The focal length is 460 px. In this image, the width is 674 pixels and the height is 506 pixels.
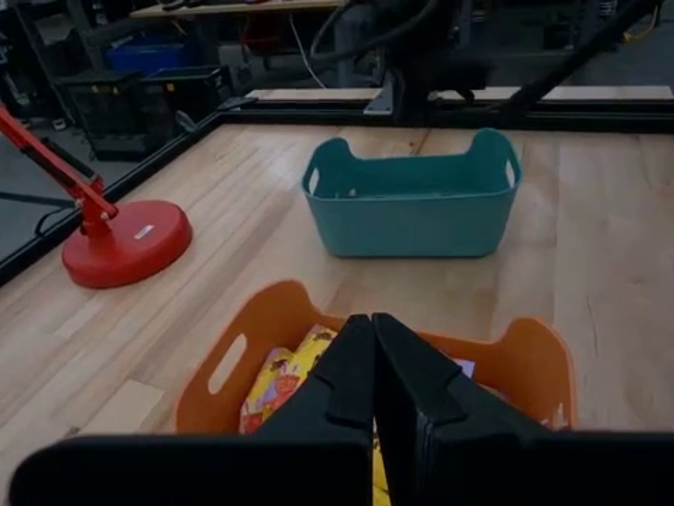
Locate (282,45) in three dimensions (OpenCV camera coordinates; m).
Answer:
(-0.422, -1.602, 3.509)

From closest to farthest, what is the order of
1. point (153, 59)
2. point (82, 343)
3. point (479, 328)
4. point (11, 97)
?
1. point (479, 328)
2. point (82, 343)
3. point (153, 59)
4. point (11, 97)

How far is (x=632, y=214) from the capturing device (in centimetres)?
47.7

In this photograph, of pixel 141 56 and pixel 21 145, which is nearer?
pixel 21 145

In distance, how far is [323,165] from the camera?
20.03 inches

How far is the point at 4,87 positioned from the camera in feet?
11.57

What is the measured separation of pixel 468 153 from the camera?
509 mm

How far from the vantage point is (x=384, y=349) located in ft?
0.28

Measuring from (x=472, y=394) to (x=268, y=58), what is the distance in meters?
4.12

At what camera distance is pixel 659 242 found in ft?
1.44

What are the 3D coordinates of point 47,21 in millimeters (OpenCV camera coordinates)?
(-2180, -1735, 3323)

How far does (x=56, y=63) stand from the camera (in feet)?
11.01

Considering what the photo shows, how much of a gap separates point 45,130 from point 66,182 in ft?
12.69

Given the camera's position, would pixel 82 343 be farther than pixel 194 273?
No

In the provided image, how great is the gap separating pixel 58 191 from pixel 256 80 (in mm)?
1716

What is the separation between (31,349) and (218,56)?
3.46 m

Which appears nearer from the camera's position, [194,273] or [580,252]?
[580,252]

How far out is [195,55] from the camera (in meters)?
3.23

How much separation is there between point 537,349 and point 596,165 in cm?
38.8

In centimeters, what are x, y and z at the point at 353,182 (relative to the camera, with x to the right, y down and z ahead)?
(1.8, -8.4, 54.3)

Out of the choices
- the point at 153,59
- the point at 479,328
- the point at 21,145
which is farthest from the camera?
the point at 153,59

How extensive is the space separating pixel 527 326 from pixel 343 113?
0.57 m

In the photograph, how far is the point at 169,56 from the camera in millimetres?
3052
